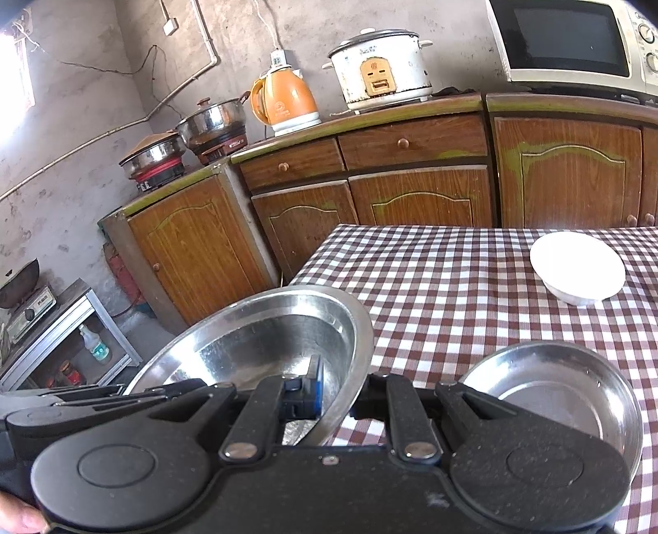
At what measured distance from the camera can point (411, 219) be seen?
0.757 meters

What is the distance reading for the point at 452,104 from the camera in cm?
52.8

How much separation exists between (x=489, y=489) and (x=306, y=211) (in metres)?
0.901

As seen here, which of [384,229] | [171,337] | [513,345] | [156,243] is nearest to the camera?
[513,345]

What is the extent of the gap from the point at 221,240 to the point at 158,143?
21.36 inches

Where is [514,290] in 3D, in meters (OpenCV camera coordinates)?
(0.264, 0.004, 0.381)

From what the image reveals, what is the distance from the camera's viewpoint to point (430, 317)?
400 millimetres

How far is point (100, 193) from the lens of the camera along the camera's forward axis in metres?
1.419

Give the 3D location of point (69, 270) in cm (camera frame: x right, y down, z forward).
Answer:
(-150.6, -9.9, 128.7)

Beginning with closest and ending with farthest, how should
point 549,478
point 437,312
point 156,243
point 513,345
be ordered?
point 549,478 < point 513,345 < point 437,312 < point 156,243

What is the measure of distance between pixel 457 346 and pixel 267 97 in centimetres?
91.3

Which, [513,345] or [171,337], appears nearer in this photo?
[513,345]

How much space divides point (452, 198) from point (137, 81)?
2.139m

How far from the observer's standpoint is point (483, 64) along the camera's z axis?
0.732 metres

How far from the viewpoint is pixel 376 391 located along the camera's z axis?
3.75 inches

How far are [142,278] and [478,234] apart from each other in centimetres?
126.8

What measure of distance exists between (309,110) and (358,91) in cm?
20.5

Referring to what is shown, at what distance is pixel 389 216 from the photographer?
78.2cm

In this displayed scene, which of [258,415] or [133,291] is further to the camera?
[133,291]

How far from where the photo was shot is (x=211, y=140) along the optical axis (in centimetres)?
100.4

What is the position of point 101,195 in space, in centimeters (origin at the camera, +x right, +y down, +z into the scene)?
(-139.9, -56.7, 142.3)

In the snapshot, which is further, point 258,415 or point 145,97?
point 145,97

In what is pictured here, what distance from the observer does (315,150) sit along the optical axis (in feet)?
2.495
